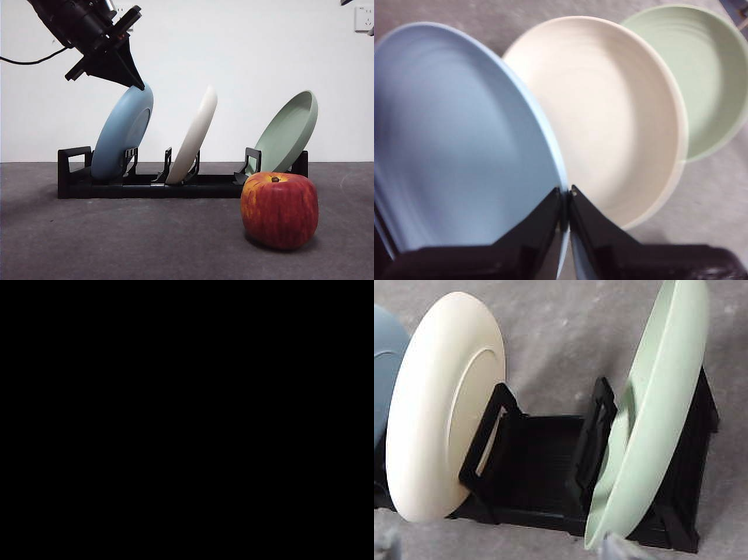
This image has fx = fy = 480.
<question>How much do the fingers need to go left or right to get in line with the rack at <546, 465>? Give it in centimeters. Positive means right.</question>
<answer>4.3</answer>
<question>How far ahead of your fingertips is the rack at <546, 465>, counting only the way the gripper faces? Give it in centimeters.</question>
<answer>30.8</answer>
